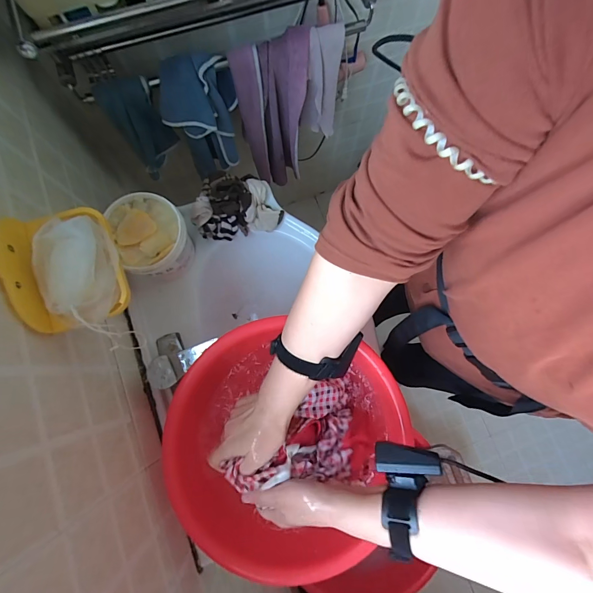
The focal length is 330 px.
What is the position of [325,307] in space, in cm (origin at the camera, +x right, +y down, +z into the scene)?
(2.8, 1.1, 32.3)

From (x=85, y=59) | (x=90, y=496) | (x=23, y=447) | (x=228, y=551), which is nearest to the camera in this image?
(x=23, y=447)

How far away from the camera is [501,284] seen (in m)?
0.259

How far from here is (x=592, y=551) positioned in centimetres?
24.7

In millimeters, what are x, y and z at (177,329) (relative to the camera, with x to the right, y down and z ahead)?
(-250, 70, 695)

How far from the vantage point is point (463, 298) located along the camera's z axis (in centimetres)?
32.4

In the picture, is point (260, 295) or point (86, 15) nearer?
point (86, 15)

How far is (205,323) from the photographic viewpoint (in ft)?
2.318

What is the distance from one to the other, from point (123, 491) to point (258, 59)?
70.1cm

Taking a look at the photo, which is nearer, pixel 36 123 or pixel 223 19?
pixel 36 123

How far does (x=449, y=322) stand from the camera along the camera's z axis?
399 mm

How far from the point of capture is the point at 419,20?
795 millimetres

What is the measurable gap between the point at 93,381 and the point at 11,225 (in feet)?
0.672

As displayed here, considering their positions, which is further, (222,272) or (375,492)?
(222,272)

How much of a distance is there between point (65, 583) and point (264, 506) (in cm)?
20.1

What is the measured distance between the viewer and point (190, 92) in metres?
0.604

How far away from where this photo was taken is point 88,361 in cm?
43.2

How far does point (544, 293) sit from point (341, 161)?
112.1cm

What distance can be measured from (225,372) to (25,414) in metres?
0.273

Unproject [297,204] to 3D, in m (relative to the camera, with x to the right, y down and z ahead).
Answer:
(0.003, -0.383, 1.372)

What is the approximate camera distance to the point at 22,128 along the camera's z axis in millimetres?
472

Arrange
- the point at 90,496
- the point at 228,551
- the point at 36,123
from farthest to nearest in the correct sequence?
the point at 36,123, the point at 228,551, the point at 90,496

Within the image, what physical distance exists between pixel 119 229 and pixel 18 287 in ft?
0.663
